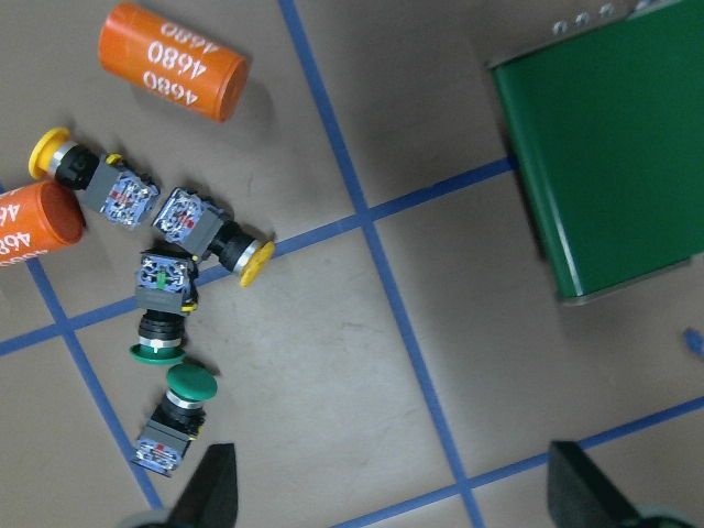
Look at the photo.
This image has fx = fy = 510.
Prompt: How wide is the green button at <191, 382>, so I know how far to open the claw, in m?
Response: 0.04 m wide.

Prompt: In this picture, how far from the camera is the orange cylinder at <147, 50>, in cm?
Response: About 30 cm.

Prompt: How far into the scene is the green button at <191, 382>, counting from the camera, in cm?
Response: It's about 37 cm away.

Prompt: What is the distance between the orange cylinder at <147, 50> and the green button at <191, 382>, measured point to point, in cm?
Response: It comes to 22 cm.

